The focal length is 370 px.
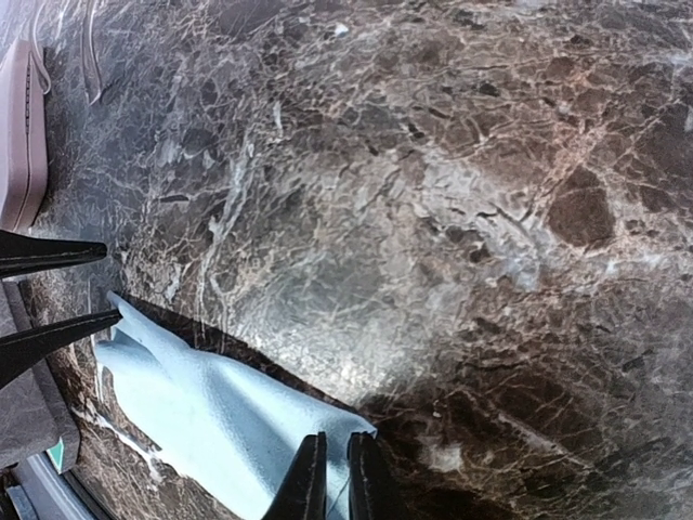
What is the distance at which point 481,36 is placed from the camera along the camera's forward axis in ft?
0.24

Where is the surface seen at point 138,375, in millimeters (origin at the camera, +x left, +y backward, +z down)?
(85, -139, 49)

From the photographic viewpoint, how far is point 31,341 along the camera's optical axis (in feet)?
0.36

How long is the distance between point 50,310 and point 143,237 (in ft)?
0.46

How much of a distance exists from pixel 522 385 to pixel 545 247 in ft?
0.10

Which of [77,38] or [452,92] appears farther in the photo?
[77,38]

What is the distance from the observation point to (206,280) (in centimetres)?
12.0

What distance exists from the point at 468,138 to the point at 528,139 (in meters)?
0.01

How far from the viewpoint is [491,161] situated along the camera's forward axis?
77 mm

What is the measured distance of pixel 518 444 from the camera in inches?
3.00

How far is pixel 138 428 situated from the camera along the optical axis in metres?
0.15

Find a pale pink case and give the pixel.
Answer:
[20, 131]

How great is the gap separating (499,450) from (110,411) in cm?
19.0

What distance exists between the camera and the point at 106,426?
0.17 metres

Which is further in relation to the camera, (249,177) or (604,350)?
(249,177)

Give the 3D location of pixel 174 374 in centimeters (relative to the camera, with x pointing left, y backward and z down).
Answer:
(5.9, -12.3, 4.2)

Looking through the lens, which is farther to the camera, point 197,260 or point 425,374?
point 197,260

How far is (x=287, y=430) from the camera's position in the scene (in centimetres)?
10.5
